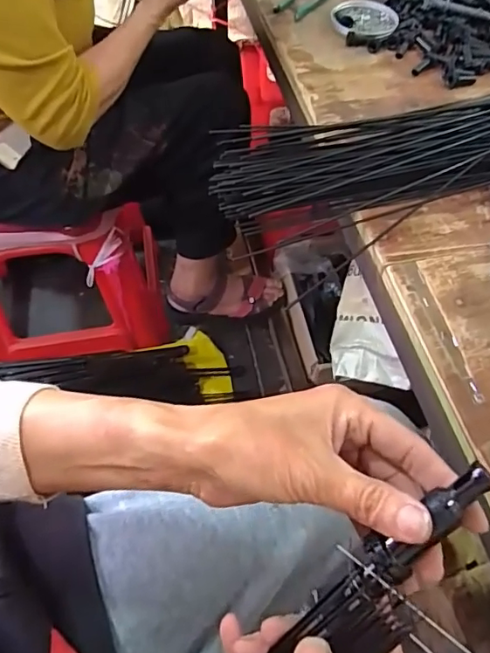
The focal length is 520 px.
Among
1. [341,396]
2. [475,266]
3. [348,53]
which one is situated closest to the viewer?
[341,396]

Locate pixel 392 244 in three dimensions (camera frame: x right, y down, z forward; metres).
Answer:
(0.135, -0.077, 0.462)

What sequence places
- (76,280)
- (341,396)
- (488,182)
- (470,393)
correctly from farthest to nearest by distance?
(76,280) → (488,182) → (470,393) → (341,396)

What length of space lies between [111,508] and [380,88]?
52.5 cm

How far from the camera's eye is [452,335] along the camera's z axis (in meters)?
0.414

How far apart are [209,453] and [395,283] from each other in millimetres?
250

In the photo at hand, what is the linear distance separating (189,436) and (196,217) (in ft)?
2.188

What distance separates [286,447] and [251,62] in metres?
0.961

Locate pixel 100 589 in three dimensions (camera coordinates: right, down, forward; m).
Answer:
(-0.104, 0.187, 0.409)

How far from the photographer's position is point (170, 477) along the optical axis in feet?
0.935

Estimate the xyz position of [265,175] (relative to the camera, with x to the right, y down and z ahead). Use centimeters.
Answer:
(2.0, -14.7, 48.6)

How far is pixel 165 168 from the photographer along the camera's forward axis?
2.656 ft

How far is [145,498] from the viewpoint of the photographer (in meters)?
0.454

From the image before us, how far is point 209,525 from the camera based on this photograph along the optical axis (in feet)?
1.346

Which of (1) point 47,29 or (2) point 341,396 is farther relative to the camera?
(1) point 47,29

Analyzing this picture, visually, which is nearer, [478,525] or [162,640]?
[478,525]

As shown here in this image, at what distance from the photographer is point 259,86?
3.542 feet

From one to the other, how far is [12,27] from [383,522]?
1.896 ft

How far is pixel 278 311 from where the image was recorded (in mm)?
1075

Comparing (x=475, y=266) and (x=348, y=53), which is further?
(x=348, y=53)

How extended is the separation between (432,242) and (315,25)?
39.0 cm

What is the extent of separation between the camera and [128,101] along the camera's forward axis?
771mm

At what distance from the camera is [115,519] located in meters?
0.438
